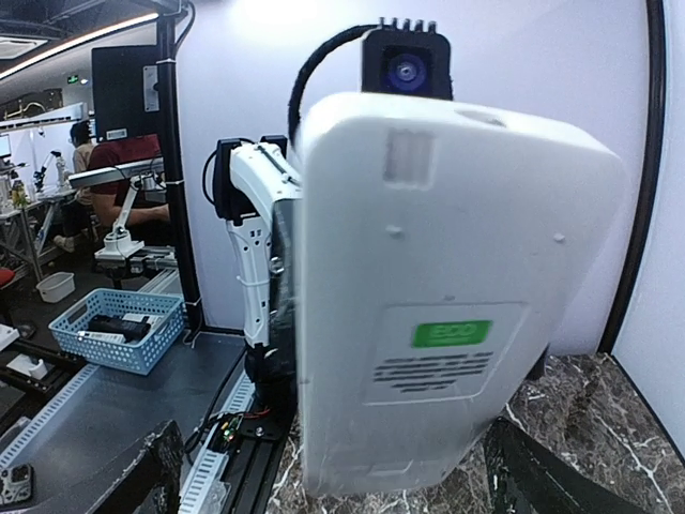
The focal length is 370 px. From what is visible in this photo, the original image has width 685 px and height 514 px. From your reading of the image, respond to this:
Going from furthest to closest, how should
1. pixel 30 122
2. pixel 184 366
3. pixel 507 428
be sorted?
pixel 30 122, pixel 184 366, pixel 507 428

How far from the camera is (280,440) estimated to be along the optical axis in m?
0.537

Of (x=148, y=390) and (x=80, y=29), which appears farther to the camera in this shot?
(x=80, y=29)

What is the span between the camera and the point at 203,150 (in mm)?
683

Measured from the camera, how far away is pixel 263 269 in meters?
0.513

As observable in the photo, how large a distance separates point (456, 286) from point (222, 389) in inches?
26.67

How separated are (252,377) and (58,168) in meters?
3.392

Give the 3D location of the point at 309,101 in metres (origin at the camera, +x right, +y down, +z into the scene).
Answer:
(-0.041, -0.281, 0.619)

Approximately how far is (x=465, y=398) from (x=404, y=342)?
1.22 inches

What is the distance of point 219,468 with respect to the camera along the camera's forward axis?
18.70 inches

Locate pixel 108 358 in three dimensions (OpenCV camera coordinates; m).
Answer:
(-0.476, 0.213, 0.661)

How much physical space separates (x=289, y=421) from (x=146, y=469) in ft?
1.827

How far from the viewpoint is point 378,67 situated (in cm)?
13.6

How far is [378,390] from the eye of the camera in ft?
0.258

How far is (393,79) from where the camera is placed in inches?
5.48

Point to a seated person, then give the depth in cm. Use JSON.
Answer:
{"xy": [104, 201], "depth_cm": 121.9}

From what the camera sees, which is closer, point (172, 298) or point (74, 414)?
point (74, 414)

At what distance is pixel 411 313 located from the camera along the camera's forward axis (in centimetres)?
6.4

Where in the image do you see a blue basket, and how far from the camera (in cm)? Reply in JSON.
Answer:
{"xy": [103, 327], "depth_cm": 76.5}
